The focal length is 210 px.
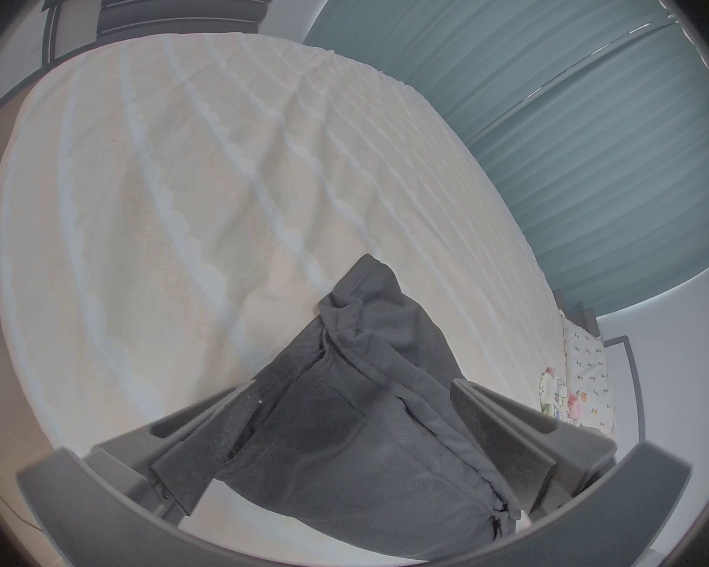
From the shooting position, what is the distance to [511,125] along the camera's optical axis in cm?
90.3

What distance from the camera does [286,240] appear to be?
16.5 centimetres

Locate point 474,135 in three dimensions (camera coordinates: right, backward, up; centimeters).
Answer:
(77.7, -107.1, 95.4)

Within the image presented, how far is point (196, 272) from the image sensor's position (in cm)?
11.8

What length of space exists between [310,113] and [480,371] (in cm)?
45.1

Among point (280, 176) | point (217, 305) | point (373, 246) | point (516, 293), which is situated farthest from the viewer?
point (516, 293)

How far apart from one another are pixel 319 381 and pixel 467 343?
0.231 metres

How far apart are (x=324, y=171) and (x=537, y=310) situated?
835 mm

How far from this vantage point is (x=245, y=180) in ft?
0.520

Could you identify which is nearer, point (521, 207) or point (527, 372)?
point (527, 372)

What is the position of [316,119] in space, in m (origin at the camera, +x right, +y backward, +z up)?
(-0.053, -0.248, 0.232)

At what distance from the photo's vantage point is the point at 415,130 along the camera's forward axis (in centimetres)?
48.4

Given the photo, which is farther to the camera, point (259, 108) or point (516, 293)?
point (516, 293)

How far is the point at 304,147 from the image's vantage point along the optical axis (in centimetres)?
21.3

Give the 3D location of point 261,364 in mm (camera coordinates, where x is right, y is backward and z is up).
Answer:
(-60, -125, -53)

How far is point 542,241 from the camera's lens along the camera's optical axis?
116.1 cm

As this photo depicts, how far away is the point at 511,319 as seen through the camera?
0.402 meters

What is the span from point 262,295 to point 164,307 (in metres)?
0.065

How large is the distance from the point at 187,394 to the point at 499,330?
1.475ft

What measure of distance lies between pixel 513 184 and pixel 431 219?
1.329 metres

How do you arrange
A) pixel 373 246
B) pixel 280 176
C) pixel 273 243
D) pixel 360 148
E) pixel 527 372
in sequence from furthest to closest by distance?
pixel 527 372 > pixel 360 148 > pixel 373 246 > pixel 280 176 > pixel 273 243

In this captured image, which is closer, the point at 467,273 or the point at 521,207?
the point at 467,273

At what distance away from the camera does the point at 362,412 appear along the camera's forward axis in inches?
5.56
